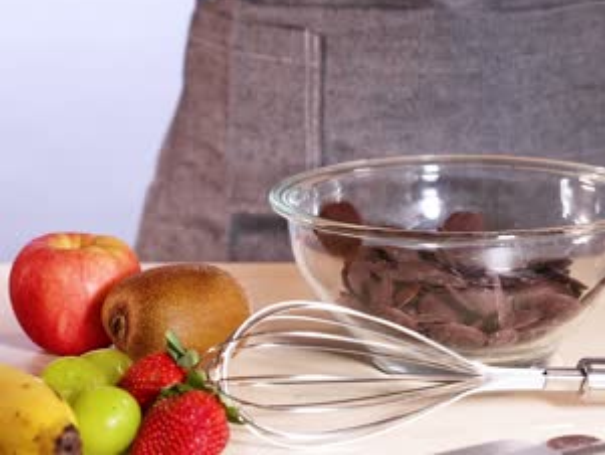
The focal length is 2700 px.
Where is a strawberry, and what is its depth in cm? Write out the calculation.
Position in the image: (151, 377)
Endpoints: (125, 389), (177, 363)
Span in pixels = sqrt((177 - 125)^2 + (389 - 363)^2) = 58 px
True span: about 2.7 cm
Distance = focal length * true span / span in pixels = 2700 * 2.7 / 58 = 125.7 cm
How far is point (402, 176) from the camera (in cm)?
145.5
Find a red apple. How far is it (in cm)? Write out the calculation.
Position in the image: (67, 288)
Endpoints: (33, 341), (103, 236)
Span in pixels = sqrt((103 - 33)^2 + (341 - 236)^2) = 126 px
True span: about 6.3 cm
Distance = focal length * true span / span in pixels = 2700 * 6.3 / 126 = 135.0 cm
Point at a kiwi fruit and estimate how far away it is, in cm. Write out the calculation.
Position in the image: (173, 309)
Endpoints: (101, 319), (246, 296)
Span in pixels = sqrt((246 - 101)^2 + (319 - 296)^2) = 147 px
True span: about 7.2 cm
Distance = focal length * true span / span in pixels = 2700 * 7.2 / 147 = 132.2 cm
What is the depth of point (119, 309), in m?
1.325
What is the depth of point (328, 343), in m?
1.381
